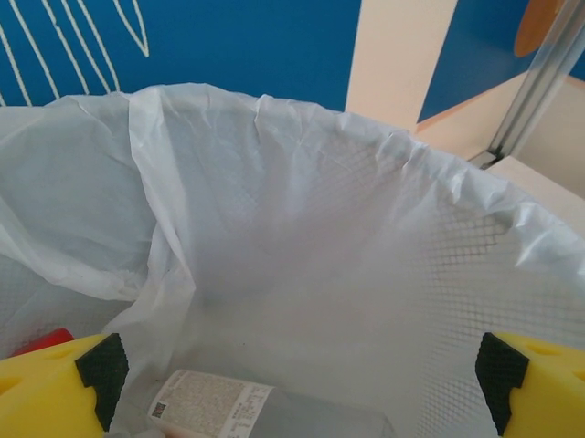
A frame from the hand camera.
1. How far does pixel 212,221 lie from the point of view of this shot?
19.3 cm
2. When you look at this photo, can you tell me which of the two, pixel 53,196 or pixel 528,399, is positioned farther away from the camera that took it?
Pixel 53,196
3. What's the spatial distance between pixel 400,87 and pixel 528,399?
32.9 cm
4. Is pixel 409,33 more distant from the camera than 20 cm? (Y/N)
Y
5. What's the depth of pixel 41,374 in this frame?
7.0 cm
6. how far between pixel 41,374 and pixel 53,196
12.0 cm
7. Distance from pixel 409,33 to pixel 212,221?
24.7 cm
8. What's the z-distance of pixel 400,87 from the camera?
35.2 cm
